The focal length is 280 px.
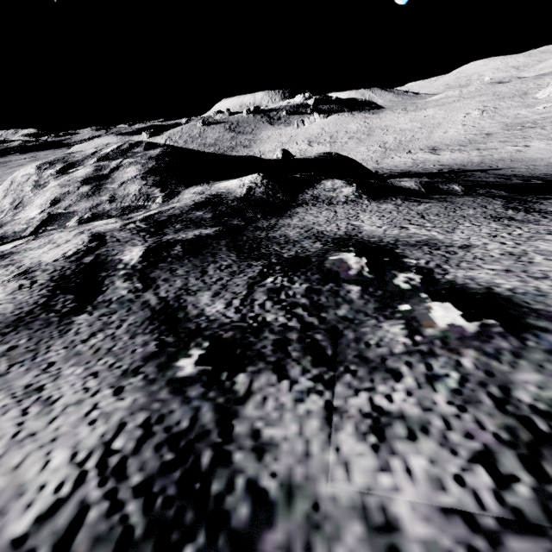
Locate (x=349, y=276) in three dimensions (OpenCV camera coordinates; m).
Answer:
(0.35, 0.00, 1.30)

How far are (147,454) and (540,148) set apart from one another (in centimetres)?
3698

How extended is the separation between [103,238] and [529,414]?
239 cm

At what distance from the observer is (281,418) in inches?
26.5

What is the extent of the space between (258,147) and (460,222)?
3244 inches

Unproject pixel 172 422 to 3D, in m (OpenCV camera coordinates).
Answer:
(-0.25, 0.36, 0.67)

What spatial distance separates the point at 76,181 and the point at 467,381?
558cm

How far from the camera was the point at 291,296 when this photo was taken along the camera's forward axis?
122cm

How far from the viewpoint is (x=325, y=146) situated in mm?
57750

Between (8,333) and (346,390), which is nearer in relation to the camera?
(346,390)

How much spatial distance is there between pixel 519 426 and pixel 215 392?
703 millimetres

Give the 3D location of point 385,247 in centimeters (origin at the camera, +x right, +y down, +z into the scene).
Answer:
(62, -16, 157)

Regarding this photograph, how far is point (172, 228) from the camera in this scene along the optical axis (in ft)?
7.30

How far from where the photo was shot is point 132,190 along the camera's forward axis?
3.97 m

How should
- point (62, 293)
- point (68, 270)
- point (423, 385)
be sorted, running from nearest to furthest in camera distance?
1. point (423, 385)
2. point (62, 293)
3. point (68, 270)

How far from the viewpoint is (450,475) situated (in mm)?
522

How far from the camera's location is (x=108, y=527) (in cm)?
48

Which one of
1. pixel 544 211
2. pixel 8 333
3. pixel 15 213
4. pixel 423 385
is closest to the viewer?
pixel 423 385

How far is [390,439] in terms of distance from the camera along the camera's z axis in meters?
0.59

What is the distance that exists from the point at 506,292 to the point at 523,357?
38 cm

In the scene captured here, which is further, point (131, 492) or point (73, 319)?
point (73, 319)

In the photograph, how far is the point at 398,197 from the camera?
299 centimetres

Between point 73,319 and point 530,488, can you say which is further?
point 73,319
